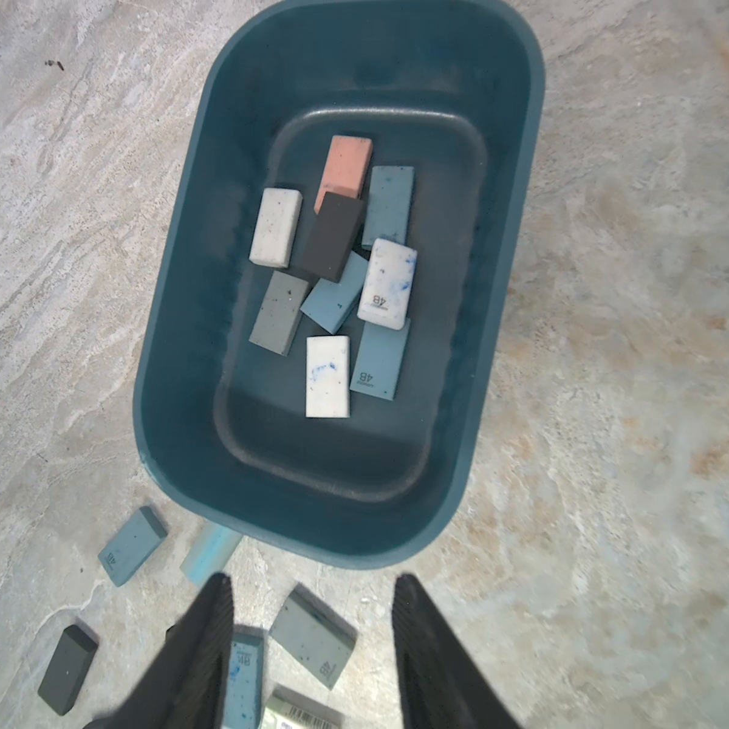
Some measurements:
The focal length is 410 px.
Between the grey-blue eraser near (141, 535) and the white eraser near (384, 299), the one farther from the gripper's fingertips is the grey-blue eraser.
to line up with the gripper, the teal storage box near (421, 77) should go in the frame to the left.
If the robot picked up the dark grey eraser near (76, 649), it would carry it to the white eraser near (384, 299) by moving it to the right in the frame.
